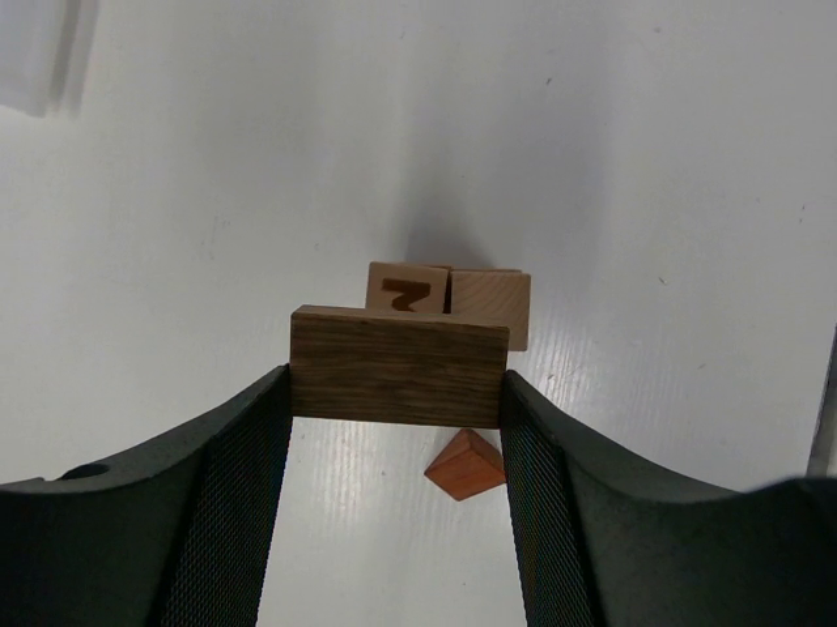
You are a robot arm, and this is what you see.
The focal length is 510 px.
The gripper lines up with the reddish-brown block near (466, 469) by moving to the right.
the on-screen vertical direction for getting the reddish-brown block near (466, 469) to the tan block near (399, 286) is up
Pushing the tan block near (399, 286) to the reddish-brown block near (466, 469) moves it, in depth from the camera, farther
